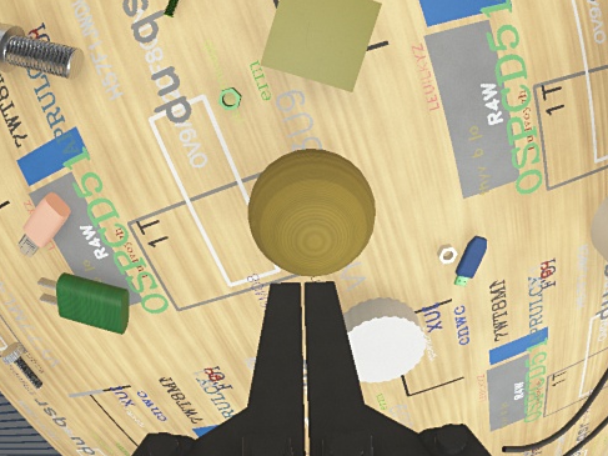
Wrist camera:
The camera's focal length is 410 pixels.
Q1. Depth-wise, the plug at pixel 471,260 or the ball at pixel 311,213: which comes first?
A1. ball

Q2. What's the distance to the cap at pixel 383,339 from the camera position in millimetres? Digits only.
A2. 230

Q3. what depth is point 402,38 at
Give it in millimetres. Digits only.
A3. 177

